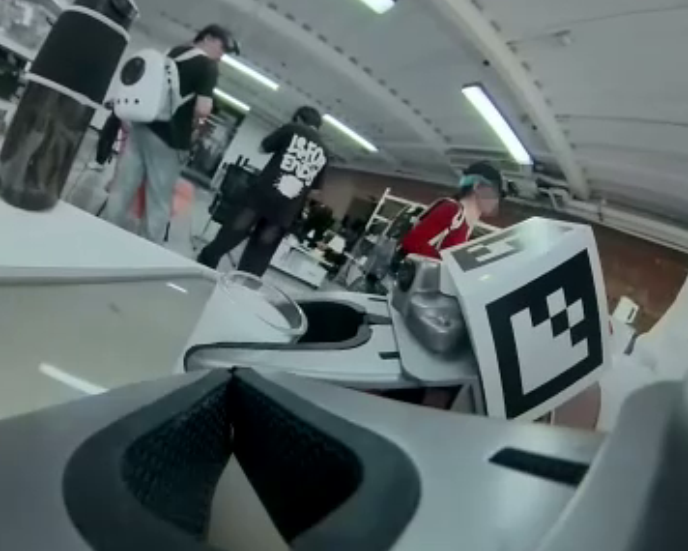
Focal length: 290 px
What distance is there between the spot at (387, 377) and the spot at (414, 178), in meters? 5.56 meters.
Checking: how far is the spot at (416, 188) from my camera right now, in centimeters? 523 centimeters.
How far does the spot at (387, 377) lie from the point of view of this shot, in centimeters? 13 centimeters.
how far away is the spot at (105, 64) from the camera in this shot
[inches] 7 inches.
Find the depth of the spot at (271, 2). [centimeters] 245 centimeters.
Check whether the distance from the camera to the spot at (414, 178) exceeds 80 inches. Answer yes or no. Yes.
